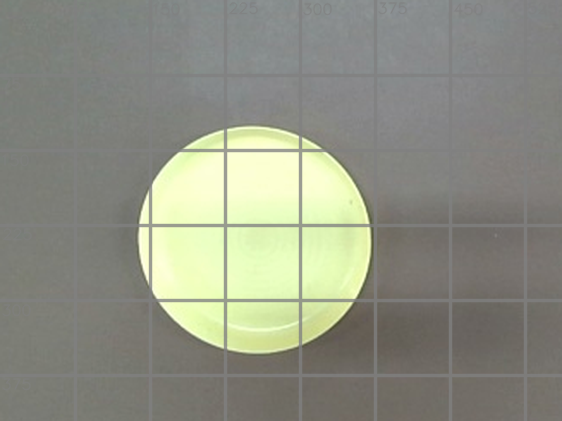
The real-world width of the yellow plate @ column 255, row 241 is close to 7.4 inches.
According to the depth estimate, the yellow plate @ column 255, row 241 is 21.5 inches from the camera.
